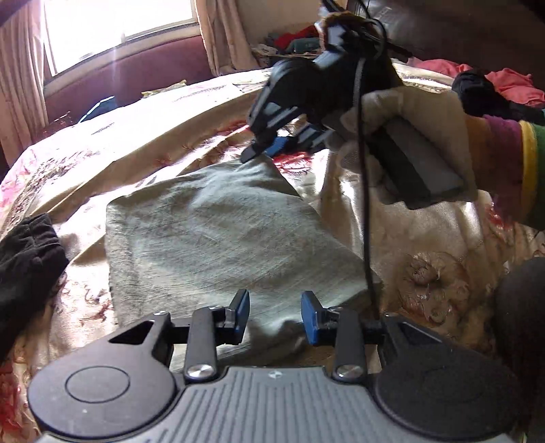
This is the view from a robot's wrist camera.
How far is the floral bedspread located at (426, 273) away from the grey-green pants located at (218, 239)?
18.0 centimeters.

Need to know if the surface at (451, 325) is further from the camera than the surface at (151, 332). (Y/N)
Y.

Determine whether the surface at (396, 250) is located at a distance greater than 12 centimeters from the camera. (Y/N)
Y.

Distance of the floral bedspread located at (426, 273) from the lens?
18.9 centimeters.

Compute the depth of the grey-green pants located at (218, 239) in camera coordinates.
20.5 centimeters.

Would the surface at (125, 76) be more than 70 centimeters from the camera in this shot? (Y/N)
Y.

